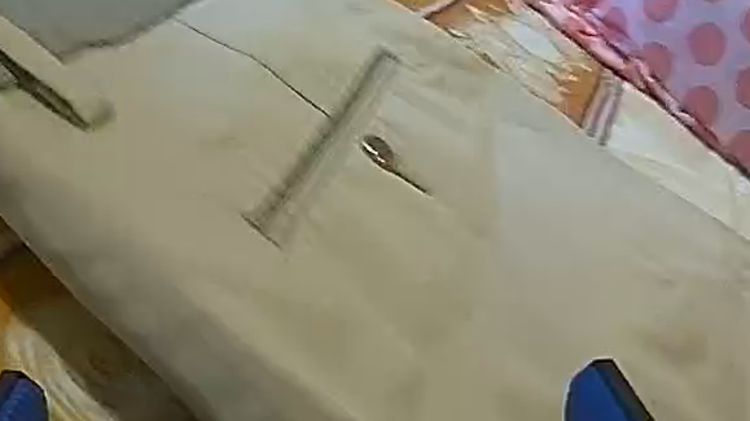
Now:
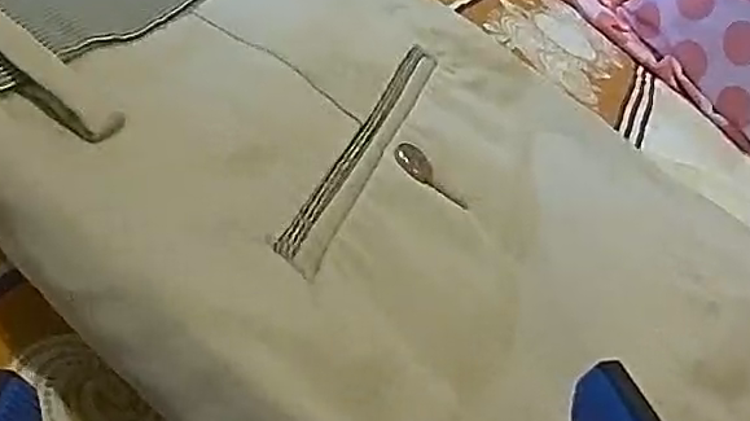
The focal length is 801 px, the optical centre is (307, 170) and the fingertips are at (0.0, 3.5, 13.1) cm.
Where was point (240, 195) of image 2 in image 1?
[217, 175]
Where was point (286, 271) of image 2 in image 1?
[259, 240]
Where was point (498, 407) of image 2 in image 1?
[457, 361]
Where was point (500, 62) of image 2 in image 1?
[463, 62]
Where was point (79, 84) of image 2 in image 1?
[73, 79]
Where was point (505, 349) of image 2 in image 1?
[465, 312]
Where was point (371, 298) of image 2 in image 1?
[337, 264]
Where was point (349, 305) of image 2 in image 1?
[317, 269]
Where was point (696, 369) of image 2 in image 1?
[649, 338]
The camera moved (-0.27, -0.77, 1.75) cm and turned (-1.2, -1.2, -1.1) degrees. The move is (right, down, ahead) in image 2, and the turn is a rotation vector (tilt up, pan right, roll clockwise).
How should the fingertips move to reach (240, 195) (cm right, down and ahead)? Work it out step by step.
In image 1: (217, 175)
Lens distortion: small
With the camera's turn undone = (217, 175) rotated by (1.2, 1.2, 1.1) degrees = (234, 157)
Disparity in y = 157 - 195 = -38 px
Pixels from centre = 157 - 170 = -13 px
Depth = (focal length * move down - pixels from centre * move ahead) / disparity = (801 * (-0.77) - (-13) * 1.75) / (-38) = (-616.77 - (-22.75)) / (-38) = -594.02 / (-38) = 15.6 cm
Right of the camera = (x - centre x) * depth / focal length = (240 - 307) * 15.6 / 801 = -1.3 cm
Down from the camera = (y - centre y) * depth / focal length = (195 - 170) * 15.6 / 801 = 0.5 cm
From the fingertips = (right, down, depth) - fingertips = (-1.3, 0.5, 15.6) - (0.0, 3.5, 13.1) = (-1.3, -3.0, 2.5) cm
Between the fingers? no
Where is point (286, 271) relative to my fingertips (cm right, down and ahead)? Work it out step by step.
In image 1: (259, 240)
Lens distortion: small
With the camera's turn undone = (259, 240) rotated by (1.2, 1.2, 1.1) degrees = (275, 222)
Disparity in y = 222 - 271 = -49 px
Pixels from centre = 222 - 170 = 52 px
Depth = (focal length * move down - pixels from centre * move ahead) / disparity = (801 * (-0.77) - 52 * 1.75) / (-49) = (-616.77 - 91) / (-49) = -707.77 / (-49) = 14.4 cm
Right of the camera = (x - centre x) * depth / focal length = (286 - 307) * 14.4 / 801 = -0.4 cm
Down from the camera = (y - centre y) * depth / focal length = (271 - 170) * 14.4 / 801 = 1.8 cm
From the fingertips = (right, down, depth) - fingertips = (-0.4, 1.8, 14.4) - (0.0, 3.5, 13.1) = (-0.4, -1.7, 1.3) cm
Between the fingers? no
